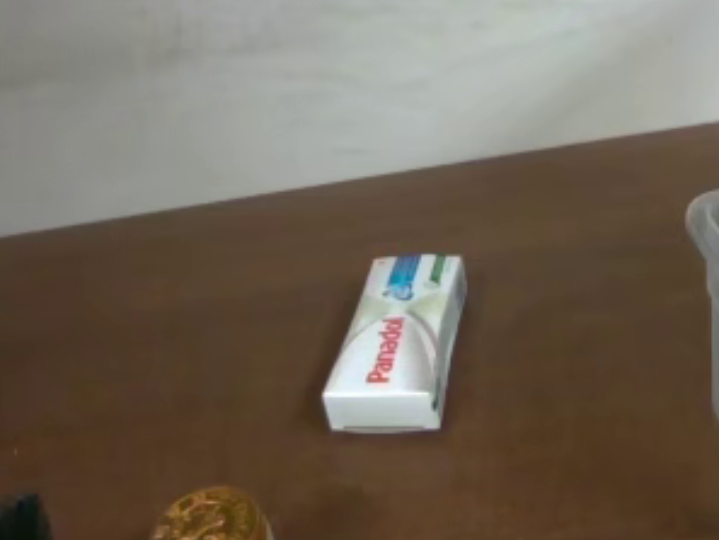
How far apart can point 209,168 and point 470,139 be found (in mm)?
205

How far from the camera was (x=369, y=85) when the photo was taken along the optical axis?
59.0 cm

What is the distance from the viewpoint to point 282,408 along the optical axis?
15.68 inches

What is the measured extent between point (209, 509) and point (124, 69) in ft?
1.334

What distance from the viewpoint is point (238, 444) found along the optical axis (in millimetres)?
382

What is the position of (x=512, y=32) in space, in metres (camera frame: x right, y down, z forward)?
(0.113, -0.175, 0.567)

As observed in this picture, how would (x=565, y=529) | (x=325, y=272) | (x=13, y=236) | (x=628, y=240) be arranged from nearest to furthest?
1. (x=565, y=529)
2. (x=628, y=240)
3. (x=325, y=272)
4. (x=13, y=236)

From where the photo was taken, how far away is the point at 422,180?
601 millimetres

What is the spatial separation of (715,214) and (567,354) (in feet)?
0.393

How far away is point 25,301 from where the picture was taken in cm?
55.1

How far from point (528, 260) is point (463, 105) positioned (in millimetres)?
173

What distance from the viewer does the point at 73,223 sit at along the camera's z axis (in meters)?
0.652

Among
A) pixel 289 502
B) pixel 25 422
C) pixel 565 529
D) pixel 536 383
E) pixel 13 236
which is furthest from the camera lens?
pixel 13 236

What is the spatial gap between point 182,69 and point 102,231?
141 mm

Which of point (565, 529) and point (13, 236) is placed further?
point (13, 236)

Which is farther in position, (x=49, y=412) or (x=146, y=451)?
(x=49, y=412)

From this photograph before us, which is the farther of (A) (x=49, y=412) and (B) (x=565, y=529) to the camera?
(A) (x=49, y=412)

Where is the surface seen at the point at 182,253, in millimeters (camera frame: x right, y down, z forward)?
(-123, -12, 572)

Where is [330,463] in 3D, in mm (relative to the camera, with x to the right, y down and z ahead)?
(-12, 87, 358)

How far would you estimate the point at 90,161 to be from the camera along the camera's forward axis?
0.625m

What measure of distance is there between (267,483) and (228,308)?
0.159m

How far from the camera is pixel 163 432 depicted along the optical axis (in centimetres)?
40.2

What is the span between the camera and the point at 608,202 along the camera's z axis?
1.701ft
